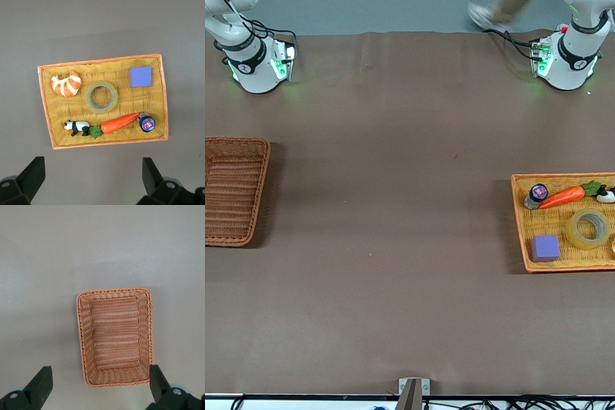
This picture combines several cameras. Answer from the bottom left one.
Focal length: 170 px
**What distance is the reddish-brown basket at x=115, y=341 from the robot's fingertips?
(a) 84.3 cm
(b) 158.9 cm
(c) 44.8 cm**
c

